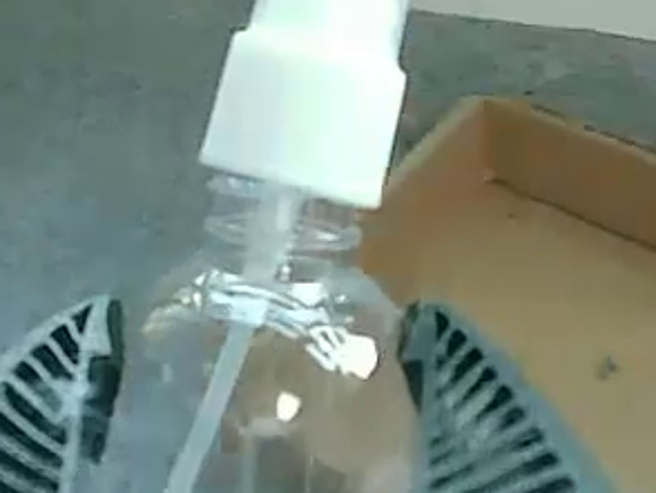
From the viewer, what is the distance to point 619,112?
1.358 feet

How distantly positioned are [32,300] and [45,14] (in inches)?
7.42

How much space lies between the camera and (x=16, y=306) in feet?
1.210

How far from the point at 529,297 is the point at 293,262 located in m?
0.246

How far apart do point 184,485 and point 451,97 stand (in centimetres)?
32.9

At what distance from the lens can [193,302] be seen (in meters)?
0.118

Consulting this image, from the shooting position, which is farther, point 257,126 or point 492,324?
point 492,324

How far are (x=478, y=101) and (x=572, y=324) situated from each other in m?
0.086

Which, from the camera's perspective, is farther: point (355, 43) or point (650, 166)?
point (650, 166)

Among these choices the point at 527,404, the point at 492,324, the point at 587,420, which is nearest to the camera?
the point at 527,404

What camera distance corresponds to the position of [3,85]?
1.505 ft

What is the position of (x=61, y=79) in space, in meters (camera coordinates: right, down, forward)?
(-0.124, -0.078, 0.459)

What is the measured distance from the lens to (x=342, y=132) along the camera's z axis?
4.28 inches

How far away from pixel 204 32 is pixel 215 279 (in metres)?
0.377

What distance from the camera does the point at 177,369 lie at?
0.119 metres

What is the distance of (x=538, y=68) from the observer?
438 millimetres

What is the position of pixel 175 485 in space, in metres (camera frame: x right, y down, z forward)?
(-0.018, 0.027, 0.120)

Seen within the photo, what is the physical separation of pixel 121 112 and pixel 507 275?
0.614ft

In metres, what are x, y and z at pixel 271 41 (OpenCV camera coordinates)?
(-0.006, -0.022, 0.108)

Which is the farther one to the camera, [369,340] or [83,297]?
[83,297]

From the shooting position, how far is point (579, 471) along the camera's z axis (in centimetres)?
9.5

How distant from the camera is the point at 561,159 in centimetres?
36.3

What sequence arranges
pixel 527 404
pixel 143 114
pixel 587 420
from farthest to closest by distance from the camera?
pixel 143 114 → pixel 587 420 → pixel 527 404
